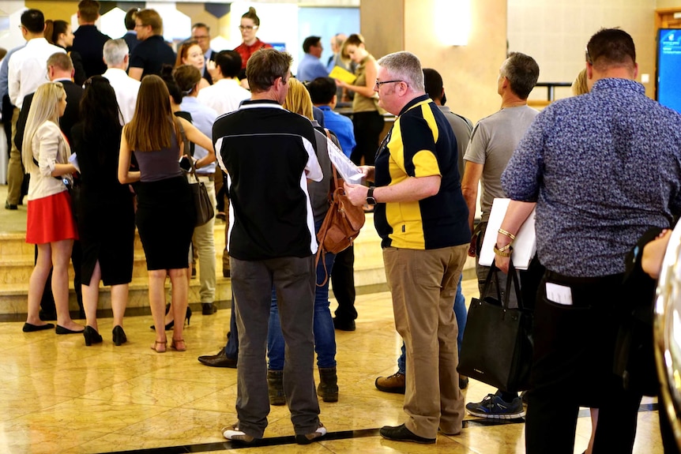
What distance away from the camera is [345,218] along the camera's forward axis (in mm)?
7777

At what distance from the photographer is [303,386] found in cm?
709

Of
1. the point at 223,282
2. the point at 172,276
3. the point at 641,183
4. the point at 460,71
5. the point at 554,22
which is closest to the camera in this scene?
the point at 641,183

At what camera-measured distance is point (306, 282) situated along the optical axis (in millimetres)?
6957

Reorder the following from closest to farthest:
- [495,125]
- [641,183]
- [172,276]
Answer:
[641,183] → [495,125] → [172,276]

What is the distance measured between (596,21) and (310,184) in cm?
2243

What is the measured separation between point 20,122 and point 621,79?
9.74 metres

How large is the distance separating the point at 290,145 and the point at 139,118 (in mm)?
3337

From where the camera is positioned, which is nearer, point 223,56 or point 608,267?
point 608,267

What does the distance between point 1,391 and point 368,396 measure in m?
2.03

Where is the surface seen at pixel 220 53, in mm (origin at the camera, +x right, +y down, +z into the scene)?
(-1009, -1455, 13625)

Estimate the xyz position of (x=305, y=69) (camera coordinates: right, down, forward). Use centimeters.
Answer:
(-40, -178, 1833)

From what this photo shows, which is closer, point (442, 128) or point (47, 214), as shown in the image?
point (442, 128)

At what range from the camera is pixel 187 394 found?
28.6 ft

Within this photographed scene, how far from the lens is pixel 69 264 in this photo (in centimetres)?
1343

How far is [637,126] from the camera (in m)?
4.76

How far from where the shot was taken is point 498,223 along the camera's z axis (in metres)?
6.28

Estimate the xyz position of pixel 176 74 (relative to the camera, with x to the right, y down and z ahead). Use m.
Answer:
(-1.26, -1.17, 12.52)

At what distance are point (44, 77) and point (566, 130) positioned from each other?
1037cm

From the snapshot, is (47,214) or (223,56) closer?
(47,214)

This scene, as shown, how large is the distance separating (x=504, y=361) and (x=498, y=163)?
2204mm

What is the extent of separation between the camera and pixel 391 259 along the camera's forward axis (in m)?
6.82

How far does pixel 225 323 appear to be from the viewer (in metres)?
12.1
